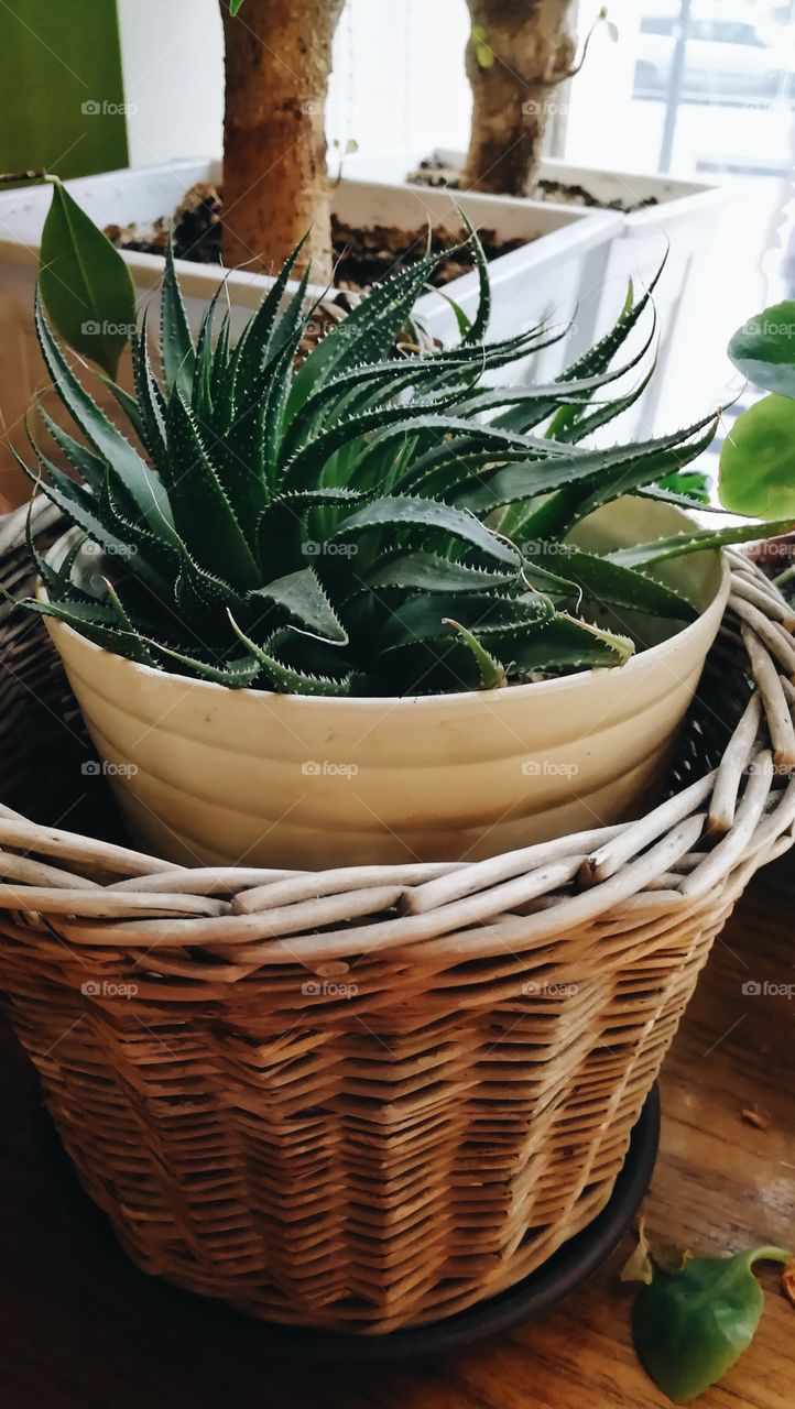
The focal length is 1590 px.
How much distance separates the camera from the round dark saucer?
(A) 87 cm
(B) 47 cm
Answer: (B)
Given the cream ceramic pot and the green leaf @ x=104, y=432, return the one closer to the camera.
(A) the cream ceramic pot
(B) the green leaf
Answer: (A)
